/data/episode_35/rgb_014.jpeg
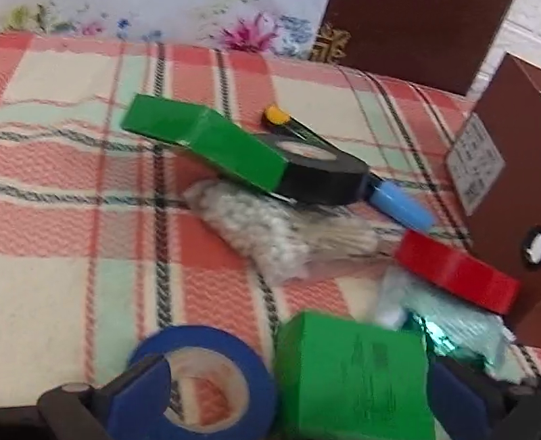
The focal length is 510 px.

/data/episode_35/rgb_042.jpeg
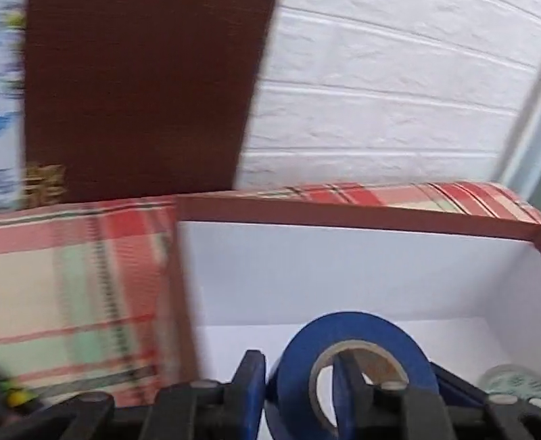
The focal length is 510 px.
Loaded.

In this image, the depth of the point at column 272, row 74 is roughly 17.8 inches.
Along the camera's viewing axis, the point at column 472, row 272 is 13.6 inches out.
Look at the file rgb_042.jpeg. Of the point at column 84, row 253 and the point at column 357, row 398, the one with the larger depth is the point at column 84, row 253.
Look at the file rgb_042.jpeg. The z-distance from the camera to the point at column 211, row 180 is 17.8 inches.
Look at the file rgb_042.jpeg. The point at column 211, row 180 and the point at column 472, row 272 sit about 9.3 inches from each other.
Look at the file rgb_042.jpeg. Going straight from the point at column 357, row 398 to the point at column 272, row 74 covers 15.3 inches.
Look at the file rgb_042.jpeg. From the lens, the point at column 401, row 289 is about 13.4 inches away.
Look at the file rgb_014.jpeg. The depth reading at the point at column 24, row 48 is 12.8 inches.
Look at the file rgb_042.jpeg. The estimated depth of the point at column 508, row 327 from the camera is 14.2 inches.
